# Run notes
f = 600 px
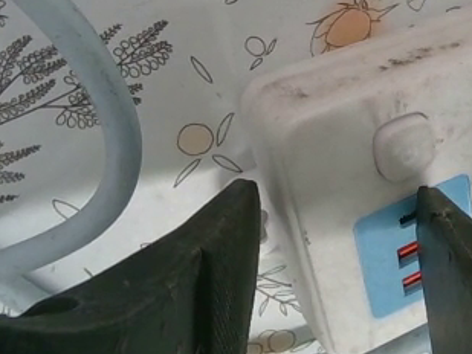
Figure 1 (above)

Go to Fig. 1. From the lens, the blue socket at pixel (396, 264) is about 153 millimeters away.
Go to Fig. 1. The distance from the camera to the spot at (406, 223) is 148 millimeters.
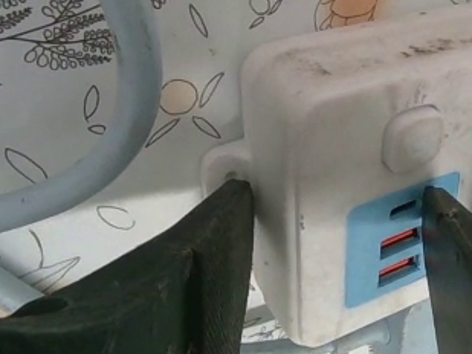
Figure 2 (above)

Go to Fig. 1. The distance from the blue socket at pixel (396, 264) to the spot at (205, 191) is 54 millimeters.
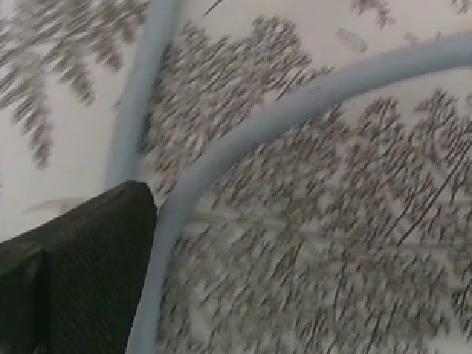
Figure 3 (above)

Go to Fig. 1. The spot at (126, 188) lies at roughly 137 millimeters from the camera.
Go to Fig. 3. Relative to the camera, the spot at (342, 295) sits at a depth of 160 millimeters.
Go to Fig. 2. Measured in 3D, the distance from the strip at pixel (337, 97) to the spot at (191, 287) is 48 millimeters.
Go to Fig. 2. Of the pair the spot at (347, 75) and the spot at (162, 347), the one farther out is the spot at (347, 75).
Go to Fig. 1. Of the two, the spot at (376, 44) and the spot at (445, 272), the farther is the spot at (376, 44).
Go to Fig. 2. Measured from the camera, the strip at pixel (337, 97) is 118 millimeters away.
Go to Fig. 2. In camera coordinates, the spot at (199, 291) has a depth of 98 millimeters.
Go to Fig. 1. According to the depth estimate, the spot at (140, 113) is 150 millimeters from the camera.
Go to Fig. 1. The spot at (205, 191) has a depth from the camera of 165 millimeters.
